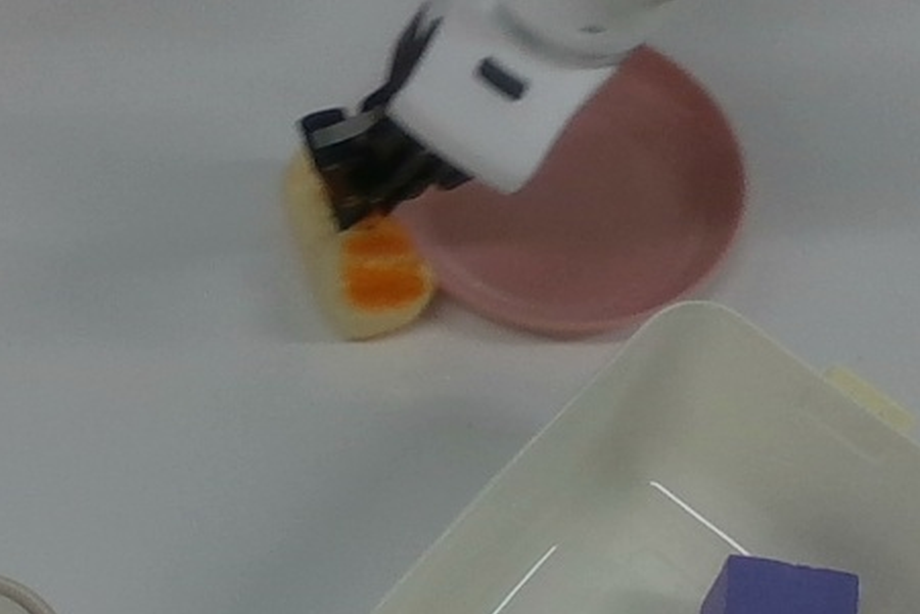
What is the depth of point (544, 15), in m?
0.72
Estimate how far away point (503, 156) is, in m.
0.74
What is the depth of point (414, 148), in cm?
85.1
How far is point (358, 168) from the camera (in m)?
0.90
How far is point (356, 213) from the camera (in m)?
0.93
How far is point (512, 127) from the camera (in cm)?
73.6
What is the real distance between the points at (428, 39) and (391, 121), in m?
0.10
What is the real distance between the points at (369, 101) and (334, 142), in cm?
2.4
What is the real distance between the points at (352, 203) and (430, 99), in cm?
19.3
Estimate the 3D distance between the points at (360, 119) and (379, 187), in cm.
5.0
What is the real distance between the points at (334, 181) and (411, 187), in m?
0.06
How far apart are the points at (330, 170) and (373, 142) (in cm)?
2.5
